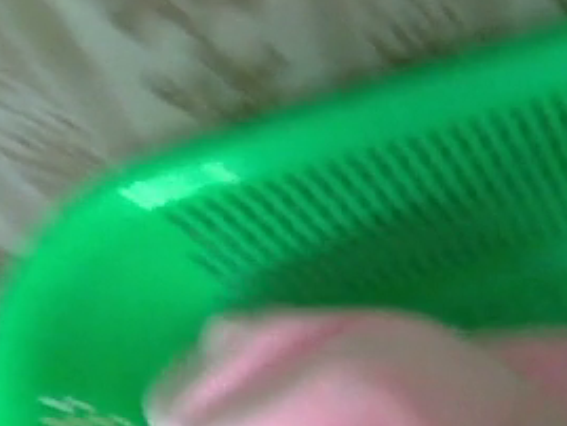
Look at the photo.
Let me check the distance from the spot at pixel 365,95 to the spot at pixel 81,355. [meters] Approximately 0.129 meters.
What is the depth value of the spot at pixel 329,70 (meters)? Approximately 0.307 meters.
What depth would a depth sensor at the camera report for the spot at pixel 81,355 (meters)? Approximately 0.283 meters.
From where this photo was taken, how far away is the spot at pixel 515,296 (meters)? Approximately 0.333 meters.
